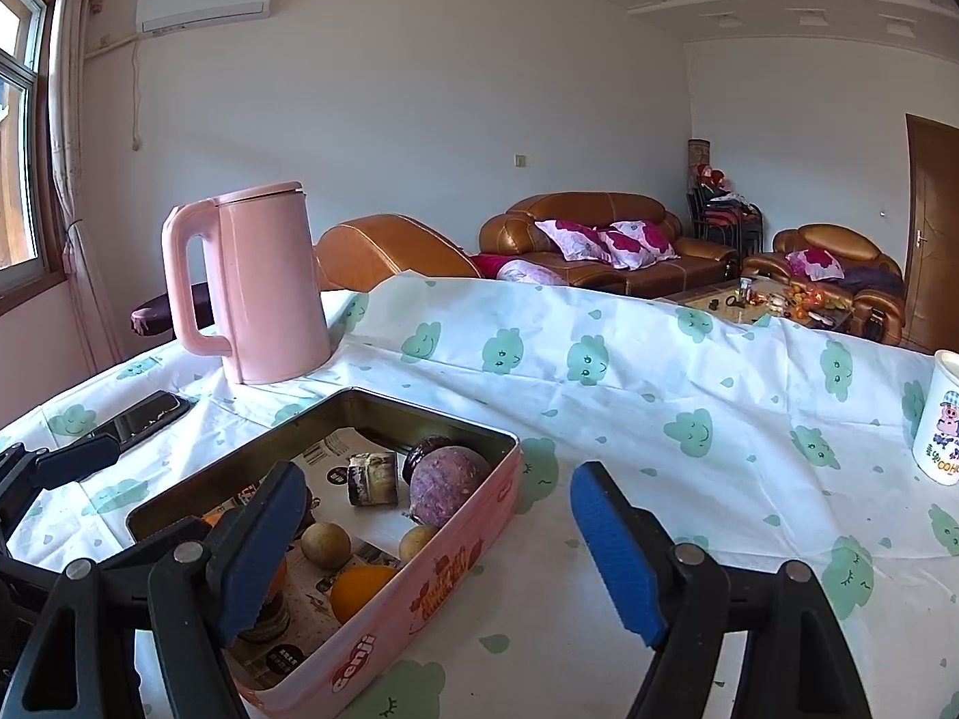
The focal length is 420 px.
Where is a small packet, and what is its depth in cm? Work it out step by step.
Location: (371, 471)
Edges: (371, 452), (373, 505)
Apparent size = √((373 - 371)² + (505 - 452)²) = 53 px
True size ≈ 3.3 cm
Distance from the camera = focal length × true size / apparent size = 420 × 3.3 / 53 = 26.2 cm
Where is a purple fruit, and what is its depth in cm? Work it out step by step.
Location: (448, 474)
Edges: (412, 515), (470, 449)
Apparent size = √((470 - 412)² + (515 - 449)²) = 88 px
True size ≈ 4.8 cm
Distance from the camera = focal length × true size / apparent size = 420 × 4.8 / 88 = 22.9 cm
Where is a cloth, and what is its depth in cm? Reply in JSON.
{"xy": [763, 440], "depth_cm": 25.2}
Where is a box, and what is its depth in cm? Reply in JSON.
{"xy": [364, 647], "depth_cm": 13.6}
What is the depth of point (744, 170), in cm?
312.9
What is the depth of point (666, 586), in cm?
6.6
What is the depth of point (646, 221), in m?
3.026
